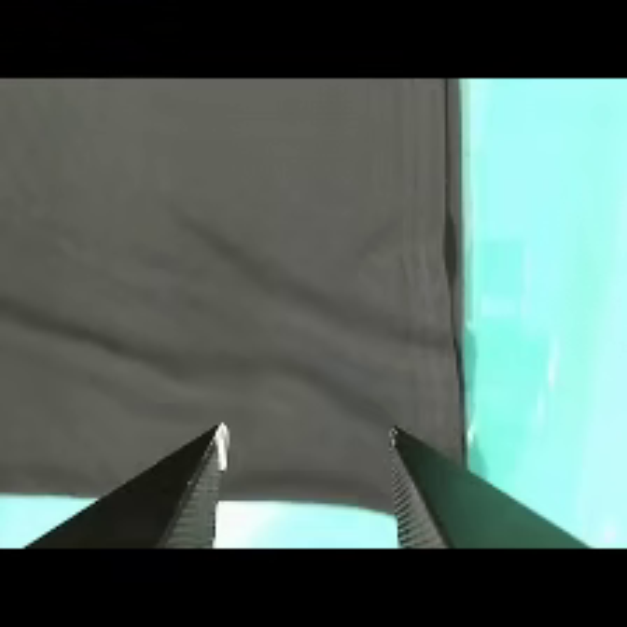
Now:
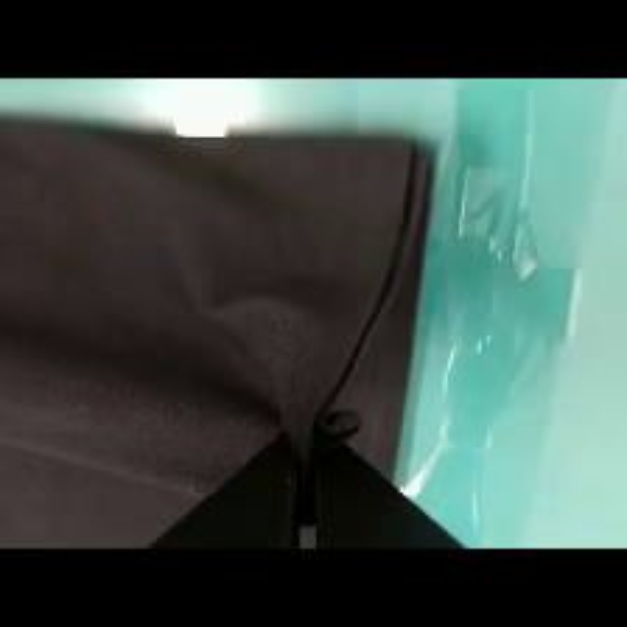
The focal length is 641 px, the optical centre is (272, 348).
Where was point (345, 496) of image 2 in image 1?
on the gripper
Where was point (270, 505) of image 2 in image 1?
on the gripper
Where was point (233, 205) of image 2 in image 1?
out of view
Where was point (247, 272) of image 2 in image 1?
out of view
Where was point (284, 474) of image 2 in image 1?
on the gripper
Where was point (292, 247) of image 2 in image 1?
out of view
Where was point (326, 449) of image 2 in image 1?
on the gripper
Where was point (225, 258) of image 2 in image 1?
out of view
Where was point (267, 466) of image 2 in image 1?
on the gripper
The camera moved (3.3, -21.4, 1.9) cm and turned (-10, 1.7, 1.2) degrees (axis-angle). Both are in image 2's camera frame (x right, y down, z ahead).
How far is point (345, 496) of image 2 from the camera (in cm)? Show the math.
Same point in image 1: it moves with the camera, so can't triangulate
Depth: about 12.6 cm
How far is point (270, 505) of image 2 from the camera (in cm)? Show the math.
Same point in image 1: it moves with the camera, so can't triangulate
Depth: about 11.8 cm
